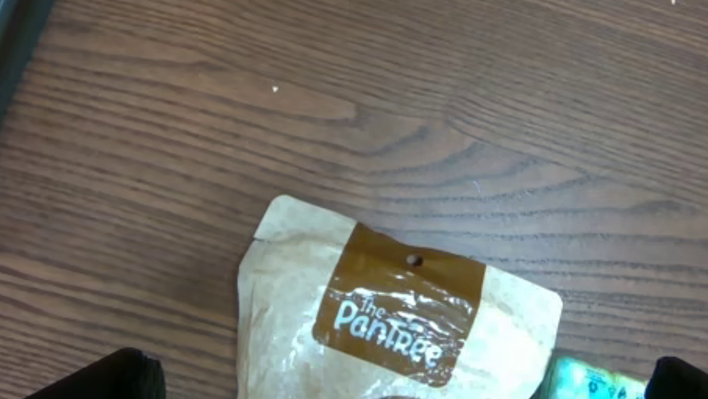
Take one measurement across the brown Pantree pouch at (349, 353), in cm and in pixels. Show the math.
Actual size ≈ 14.2 cm
Endpoints: (238, 336), (540, 382)
Size in pixels = √((540 - 238)² + (382 - 336)²) = 305 px
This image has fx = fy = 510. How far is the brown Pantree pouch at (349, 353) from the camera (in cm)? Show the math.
Distance from the camera = focal length × actual size / size in pixels = 510 × 14.2 / 305 = 23.7 cm
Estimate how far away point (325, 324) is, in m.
0.223
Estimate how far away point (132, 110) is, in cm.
26.0
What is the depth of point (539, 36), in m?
0.290
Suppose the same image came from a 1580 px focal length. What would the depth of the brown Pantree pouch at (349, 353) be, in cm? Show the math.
Distance from the camera = focal length × actual size / size in pixels = 1580 × 14.2 / 305 = 73.6 cm
